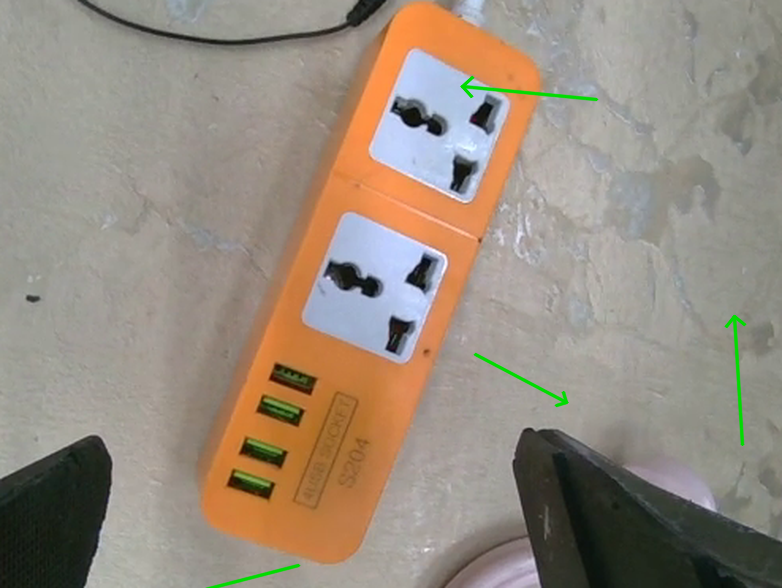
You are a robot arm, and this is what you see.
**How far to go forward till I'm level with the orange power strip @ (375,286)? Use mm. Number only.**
56

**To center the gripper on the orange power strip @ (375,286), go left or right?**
right

